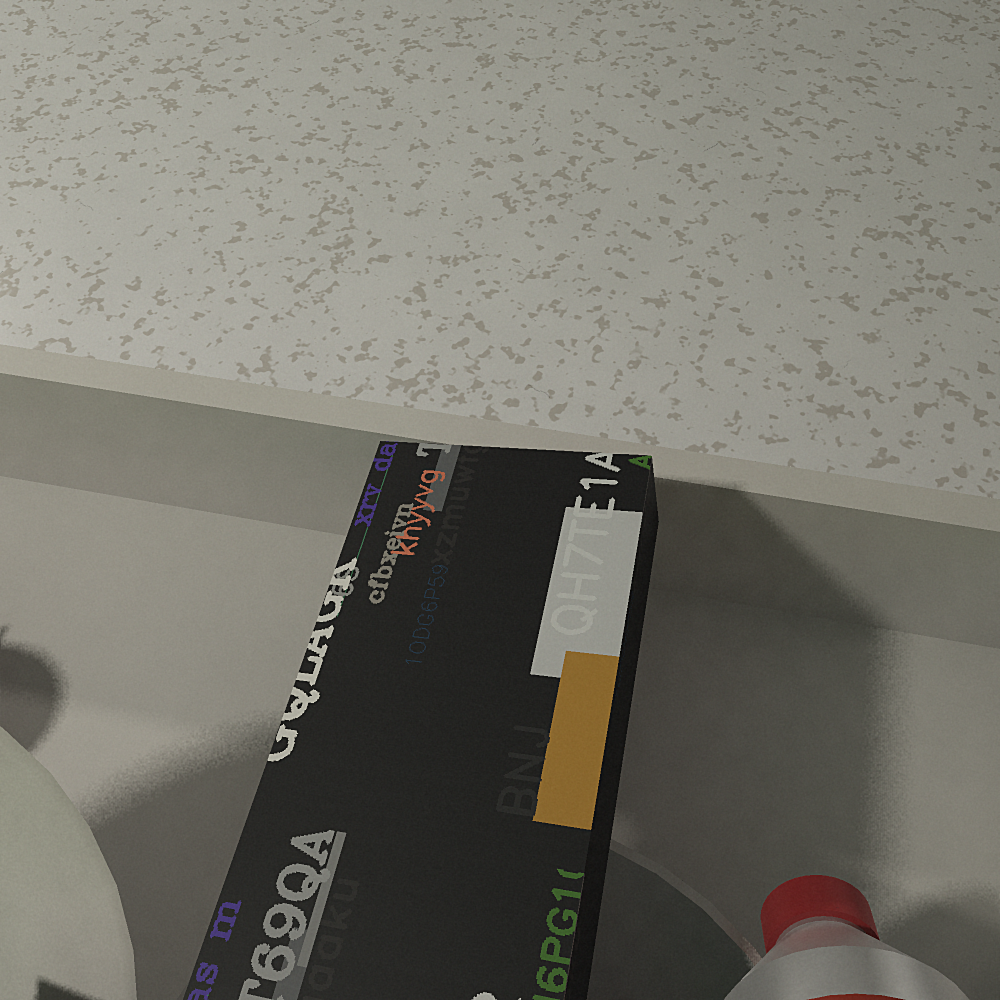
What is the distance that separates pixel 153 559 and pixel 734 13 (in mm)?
526

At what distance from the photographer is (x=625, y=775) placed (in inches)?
14.16

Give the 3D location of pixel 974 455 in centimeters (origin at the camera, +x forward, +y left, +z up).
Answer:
(44.9, -21.1, 2.0)

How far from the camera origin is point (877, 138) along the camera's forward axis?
58.8 centimetres

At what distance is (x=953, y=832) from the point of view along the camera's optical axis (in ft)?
1.139

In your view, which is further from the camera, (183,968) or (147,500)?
(147,500)

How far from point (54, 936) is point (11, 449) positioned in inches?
9.06

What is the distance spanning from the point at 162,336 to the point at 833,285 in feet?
1.110

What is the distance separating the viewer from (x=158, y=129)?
0.598 m

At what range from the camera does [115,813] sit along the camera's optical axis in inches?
13.89

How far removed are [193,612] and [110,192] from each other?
28.7 cm

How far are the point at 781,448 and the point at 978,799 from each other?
0.167 metres

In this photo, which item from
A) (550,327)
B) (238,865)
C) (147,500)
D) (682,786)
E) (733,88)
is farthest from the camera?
(733,88)

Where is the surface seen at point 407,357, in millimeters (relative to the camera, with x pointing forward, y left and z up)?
(486, 45, 69)

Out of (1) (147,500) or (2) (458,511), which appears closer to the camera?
(2) (458,511)

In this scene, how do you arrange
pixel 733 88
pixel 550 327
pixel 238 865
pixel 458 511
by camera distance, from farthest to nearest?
1. pixel 733 88
2. pixel 550 327
3. pixel 458 511
4. pixel 238 865

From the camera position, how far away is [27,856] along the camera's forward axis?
10.16 inches

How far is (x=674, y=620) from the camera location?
1.302 feet

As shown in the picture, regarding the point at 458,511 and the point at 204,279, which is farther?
the point at 204,279

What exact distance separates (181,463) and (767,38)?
48.4 centimetres

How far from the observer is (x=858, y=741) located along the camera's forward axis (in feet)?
1.203

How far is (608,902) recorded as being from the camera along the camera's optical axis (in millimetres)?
307

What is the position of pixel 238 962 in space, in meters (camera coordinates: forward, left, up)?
(0.246, 0.064, -0.113)
